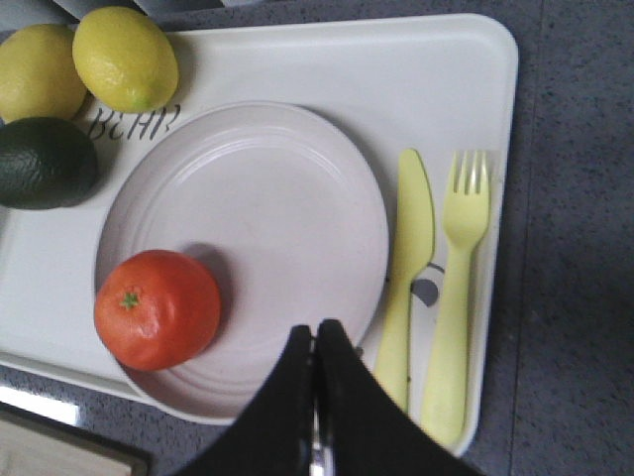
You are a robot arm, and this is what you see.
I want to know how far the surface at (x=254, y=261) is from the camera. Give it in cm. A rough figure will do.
32

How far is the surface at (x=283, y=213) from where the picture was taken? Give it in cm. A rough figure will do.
32

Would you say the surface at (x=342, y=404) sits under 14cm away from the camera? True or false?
true

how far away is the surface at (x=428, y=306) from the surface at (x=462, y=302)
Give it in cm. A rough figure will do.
2

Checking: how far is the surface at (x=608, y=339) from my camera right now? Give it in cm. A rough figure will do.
25

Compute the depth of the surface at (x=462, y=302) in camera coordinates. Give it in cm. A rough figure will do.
26

